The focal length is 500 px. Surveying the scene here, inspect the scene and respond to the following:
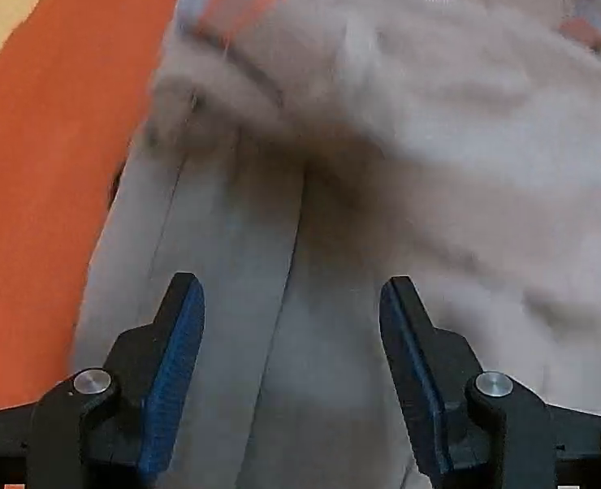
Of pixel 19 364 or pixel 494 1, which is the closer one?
pixel 19 364

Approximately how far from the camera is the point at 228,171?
16.2cm

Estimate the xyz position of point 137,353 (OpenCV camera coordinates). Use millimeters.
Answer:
(-30, 21, 89)

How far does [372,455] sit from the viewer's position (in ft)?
0.453

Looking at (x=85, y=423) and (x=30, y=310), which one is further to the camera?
(x=30, y=310)

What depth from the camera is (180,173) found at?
0.160m

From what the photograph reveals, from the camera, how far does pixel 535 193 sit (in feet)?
0.553

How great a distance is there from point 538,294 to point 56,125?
18.9cm

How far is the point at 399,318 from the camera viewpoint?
10.2cm

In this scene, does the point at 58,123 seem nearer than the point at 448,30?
Yes

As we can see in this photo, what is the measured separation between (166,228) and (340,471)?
0.089m

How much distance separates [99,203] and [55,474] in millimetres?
120

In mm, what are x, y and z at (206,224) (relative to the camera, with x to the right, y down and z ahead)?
(-29, -6, 152)

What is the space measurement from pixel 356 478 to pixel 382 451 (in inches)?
0.45

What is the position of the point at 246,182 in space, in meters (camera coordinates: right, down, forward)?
(-0.018, -0.020, 0.163)

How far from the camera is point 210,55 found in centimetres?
16.4

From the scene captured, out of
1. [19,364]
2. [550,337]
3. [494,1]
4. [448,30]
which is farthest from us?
[494,1]

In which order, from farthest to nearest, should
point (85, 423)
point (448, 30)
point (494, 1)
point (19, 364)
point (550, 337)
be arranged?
point (494, 1) > point (448, 30) > point (550, 337) > point (19, 364) > point (85, 423)

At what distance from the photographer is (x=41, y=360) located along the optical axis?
5.47 inches

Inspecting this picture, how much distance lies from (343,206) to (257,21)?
0.223 feet

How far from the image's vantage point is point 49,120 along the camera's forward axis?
0.172 m

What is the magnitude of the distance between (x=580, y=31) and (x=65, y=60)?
14.40 inches

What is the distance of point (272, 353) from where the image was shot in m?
0.144
